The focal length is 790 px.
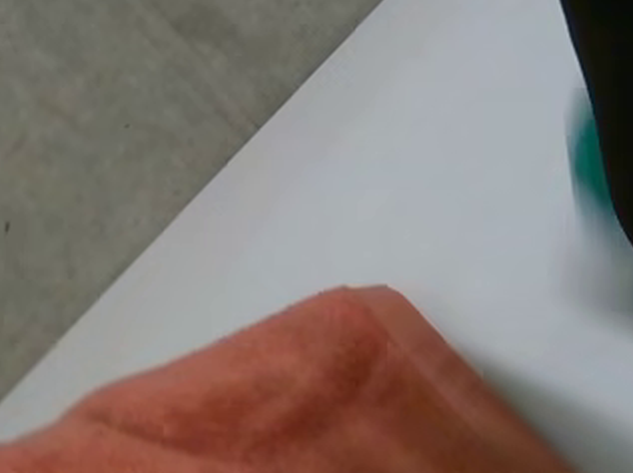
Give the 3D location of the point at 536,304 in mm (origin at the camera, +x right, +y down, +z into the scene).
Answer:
(80, 24, 300)

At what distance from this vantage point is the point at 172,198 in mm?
686

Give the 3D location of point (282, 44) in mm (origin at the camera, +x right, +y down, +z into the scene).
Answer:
(-32, -174, 705)

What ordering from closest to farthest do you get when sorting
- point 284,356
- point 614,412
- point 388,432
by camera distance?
1. point 614,412
2. point 388,432
3. point 284,356

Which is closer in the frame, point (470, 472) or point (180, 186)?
point (470, 472)

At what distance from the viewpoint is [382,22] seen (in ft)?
2.231

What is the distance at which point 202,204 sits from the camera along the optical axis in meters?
0.658

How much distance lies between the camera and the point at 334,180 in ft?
1.644

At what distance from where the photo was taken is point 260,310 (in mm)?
440

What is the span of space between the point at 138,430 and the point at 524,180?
0.201m

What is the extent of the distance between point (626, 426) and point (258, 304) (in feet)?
0.787

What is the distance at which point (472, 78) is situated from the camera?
1.540ft

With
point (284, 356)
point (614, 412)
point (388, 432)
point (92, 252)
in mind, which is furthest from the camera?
point (92, 252)

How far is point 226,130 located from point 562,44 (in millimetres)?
344

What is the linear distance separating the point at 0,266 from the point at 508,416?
0.493 metres

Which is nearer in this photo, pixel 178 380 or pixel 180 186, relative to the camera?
pixel 178 380

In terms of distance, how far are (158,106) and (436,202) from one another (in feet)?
1.139

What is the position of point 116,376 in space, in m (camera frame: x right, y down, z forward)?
(-0.132, 0.092, 0.513)

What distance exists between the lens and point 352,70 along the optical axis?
2.093 ft

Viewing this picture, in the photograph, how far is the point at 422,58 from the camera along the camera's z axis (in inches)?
21.69

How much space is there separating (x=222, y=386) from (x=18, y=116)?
38.3 centimetres

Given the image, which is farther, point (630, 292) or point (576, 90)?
point (576, 90)

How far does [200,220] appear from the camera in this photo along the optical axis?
630 mm
